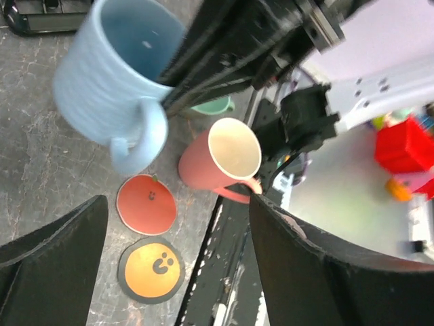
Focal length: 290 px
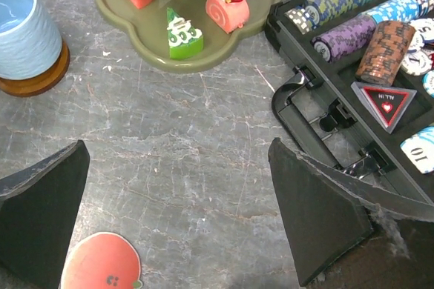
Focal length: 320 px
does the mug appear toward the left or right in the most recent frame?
left
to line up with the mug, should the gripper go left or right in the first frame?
left
